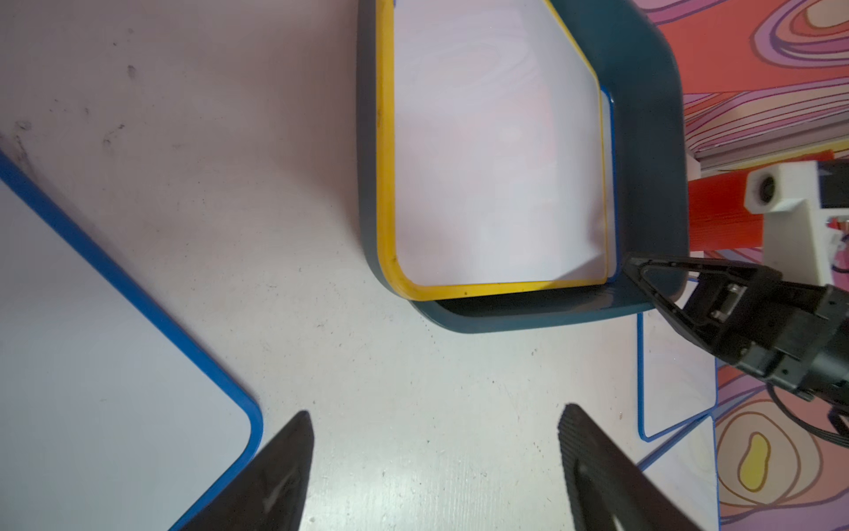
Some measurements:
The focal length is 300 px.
(1) How far ahead, along the approach direction, is the blue-rimmed whiteboard at (131, 432) from the gripper fingers?
A. 22 millimetres B. 45 millimetres
Solution: A
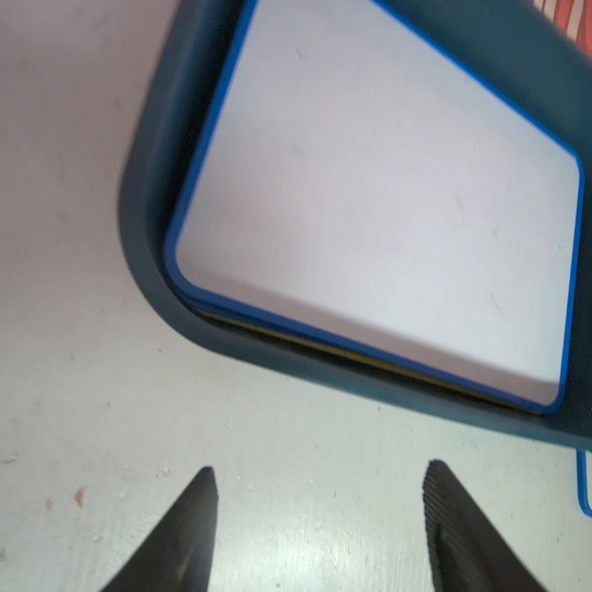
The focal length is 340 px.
(2) How far ahead, along the approach direction, is the blue-edged whiteboard at (375, 225) from the gripper fingers?
A. 145 millimetres B. 81 millimetres C. 259 millimetres D. 45 millimetres
Solution: A
